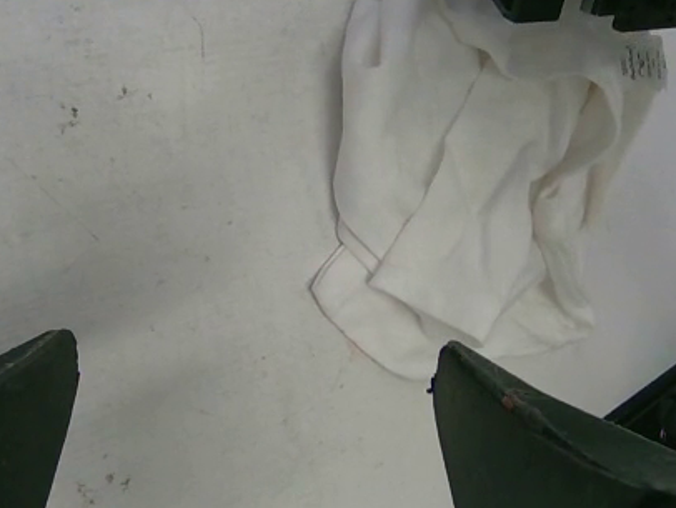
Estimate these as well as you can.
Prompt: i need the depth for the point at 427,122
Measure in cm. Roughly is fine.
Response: 34 cm

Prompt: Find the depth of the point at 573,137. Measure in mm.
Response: 367 mm

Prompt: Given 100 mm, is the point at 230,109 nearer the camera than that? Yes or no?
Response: no

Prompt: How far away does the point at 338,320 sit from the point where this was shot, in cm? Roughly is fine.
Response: 34 cm

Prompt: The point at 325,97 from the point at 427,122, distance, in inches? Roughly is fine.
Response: 2 in

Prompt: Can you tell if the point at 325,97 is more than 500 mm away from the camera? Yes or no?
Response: no

